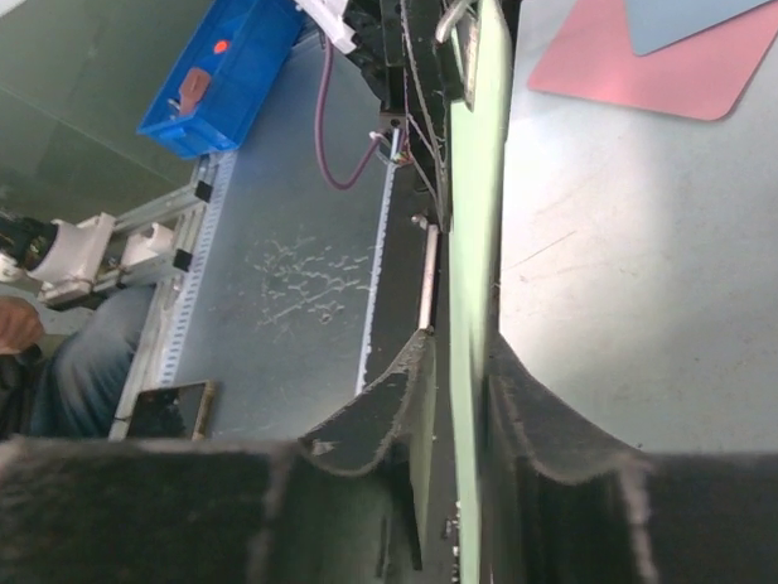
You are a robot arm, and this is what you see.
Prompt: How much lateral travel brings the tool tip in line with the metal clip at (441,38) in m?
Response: left by 0.009

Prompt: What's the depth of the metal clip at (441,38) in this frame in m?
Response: 0.266

